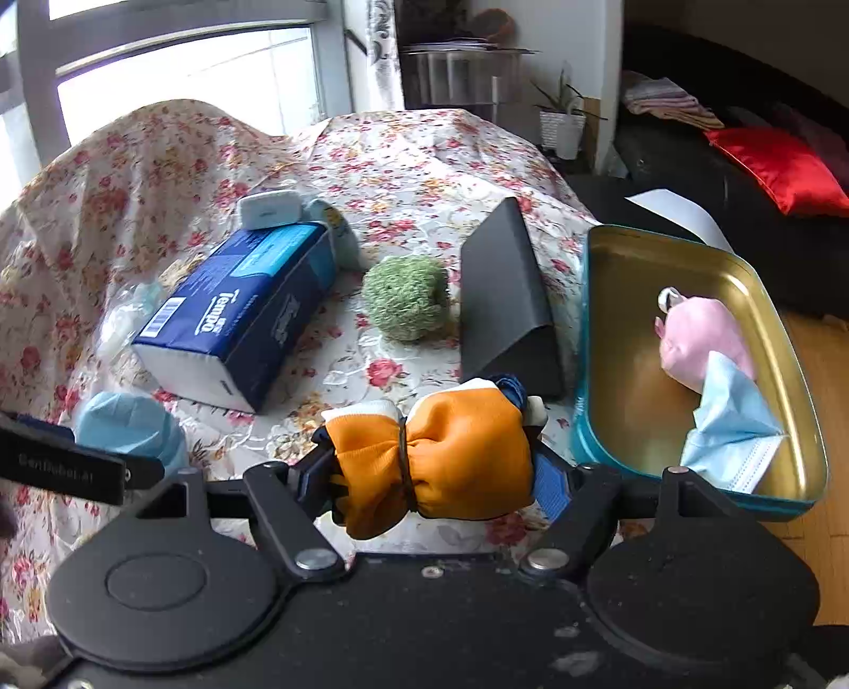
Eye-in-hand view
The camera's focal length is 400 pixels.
**Question:** After a vertical flip of this frame, where would the pink mask seen at (x=701, y=334) appear: right or left?
**Answer:** right

**Question:** Were the pink mask seen at (x=701, y=334) exchanged with an item placed at the very middle of the picture, in which direction, left or right, would the item be carried?
**Answer:** right

**Question:** If a loop walks image rows from top to bottom, which of the blue mask seen at (x=733, y=424) or the green fuzzy ball does it hit last?
**Answer:** the blue mask

**Question:** Viewed from the camera, which direction does the blue mask seen at (x=733, y=424) move if it trades places with the green fuzzy ball: right or left?
**Answer:** left

